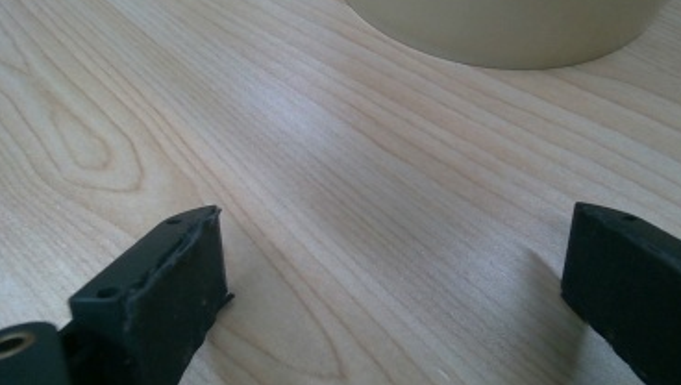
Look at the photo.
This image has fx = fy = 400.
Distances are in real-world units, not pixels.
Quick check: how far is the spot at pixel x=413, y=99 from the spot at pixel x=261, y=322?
My estimate is 8.1 cm.

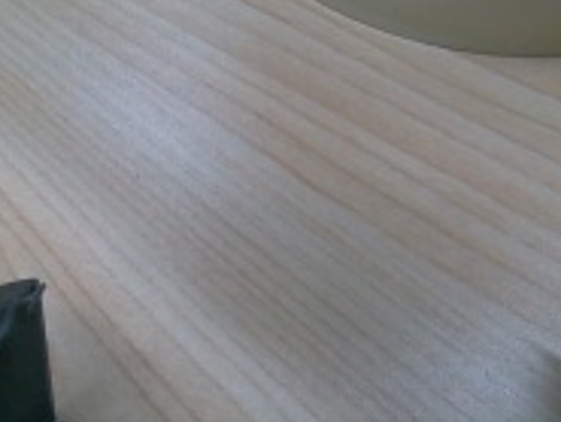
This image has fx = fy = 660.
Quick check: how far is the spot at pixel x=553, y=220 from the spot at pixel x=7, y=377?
My estimate is 9.3 cm.

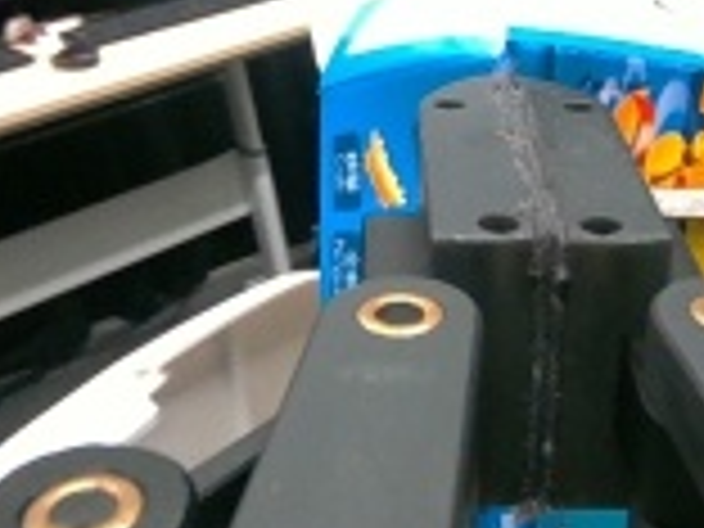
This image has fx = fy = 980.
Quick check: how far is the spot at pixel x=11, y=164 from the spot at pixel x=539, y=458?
My estimate is 216.4 cm.

